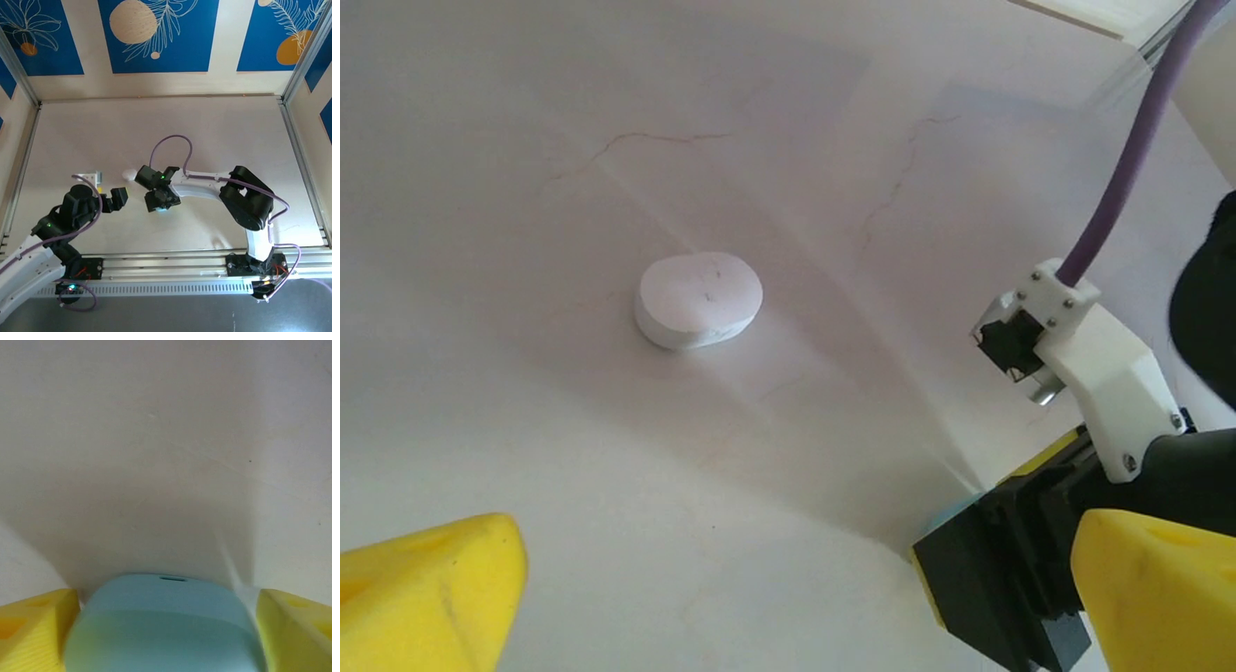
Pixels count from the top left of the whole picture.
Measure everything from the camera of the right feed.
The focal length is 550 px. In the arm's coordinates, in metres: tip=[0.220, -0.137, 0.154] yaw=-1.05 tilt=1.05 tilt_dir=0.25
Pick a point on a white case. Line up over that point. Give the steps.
White case: pixel (698, 299)
Where the gripper would land: (639, 610)
Error right in the picture ~ 0.005 m
Error up in the picture ~ 0.123 m
Picture right, in the arm's axes = (cos(yaw), sin(yaw)) = (cos(-1.05), sin(-1.05)) = (0.498, -0.867)
Picture up, in the arm's axes = (-sin(yaw), cos(yaw)) = (0.867, 0.498)
Move = error right * picture right + error up * picture up = 0.005 * (0.498, -0.867) + 0.123 * (0.867, 0.498) = (0.109, 0.057) m
Goal = tip + move = (0.220, -0.137) + (0.109, 0.057) = (0.329, -0.080) m
Length of the move = sqrt(0.109**2 + 0.057**2) = 0.123 m
Already lined up (within 0.02 m)? 0.123 >= 0.02, so no
